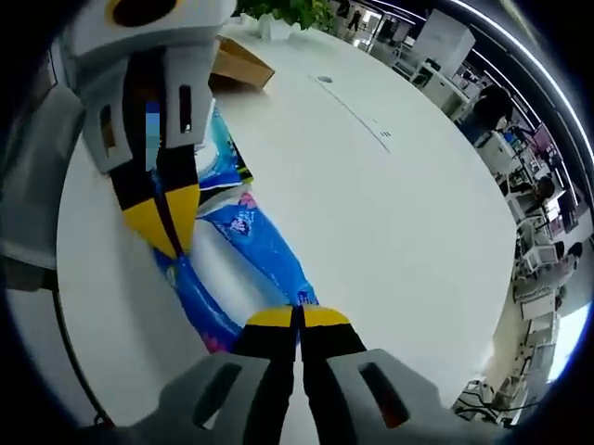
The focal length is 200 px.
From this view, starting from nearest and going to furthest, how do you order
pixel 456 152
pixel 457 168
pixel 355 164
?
pixel 355 164 → pixel 457 168 → pixel 456 152

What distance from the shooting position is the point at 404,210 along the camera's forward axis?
245mm

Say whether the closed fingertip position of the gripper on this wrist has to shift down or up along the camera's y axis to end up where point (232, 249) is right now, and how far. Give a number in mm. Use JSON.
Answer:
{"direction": "up", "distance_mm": 32}

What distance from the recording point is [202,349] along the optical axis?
0.424ft

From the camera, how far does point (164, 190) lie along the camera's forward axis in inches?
3.38

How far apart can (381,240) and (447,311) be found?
155mm

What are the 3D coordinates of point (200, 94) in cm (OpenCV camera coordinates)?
(-5.1, -6.6, 7.7)

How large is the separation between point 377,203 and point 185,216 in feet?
0.72

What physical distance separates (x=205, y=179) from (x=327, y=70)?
1.585 ft

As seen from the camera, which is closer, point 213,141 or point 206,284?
point 206,284

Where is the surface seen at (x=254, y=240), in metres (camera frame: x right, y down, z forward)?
(-0.031, 0.016, 0.140)

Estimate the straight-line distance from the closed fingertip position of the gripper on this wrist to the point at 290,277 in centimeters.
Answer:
2.2

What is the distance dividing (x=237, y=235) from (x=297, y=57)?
1.900ft

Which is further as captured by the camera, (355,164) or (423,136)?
(423,136)

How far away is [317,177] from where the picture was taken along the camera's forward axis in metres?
0.23

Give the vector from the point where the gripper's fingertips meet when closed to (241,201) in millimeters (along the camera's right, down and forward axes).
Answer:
(-58, -70, 30)

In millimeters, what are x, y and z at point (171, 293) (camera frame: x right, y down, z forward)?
(-117, 69, 144)

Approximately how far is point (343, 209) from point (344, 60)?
650 mm

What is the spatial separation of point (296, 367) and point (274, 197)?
17.4cm

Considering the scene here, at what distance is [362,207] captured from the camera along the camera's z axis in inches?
9.07

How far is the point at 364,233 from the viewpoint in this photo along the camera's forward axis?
215mm

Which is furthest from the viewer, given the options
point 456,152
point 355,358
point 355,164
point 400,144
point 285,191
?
point 456,152

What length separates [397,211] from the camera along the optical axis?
9.49 inches

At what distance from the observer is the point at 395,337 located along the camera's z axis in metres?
0.17

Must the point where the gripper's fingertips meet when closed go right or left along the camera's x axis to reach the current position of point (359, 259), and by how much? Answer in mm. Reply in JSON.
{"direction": "right", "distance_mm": 55}

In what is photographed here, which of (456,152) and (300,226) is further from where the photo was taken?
(456,152)

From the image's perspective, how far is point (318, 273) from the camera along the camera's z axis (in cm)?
18.4
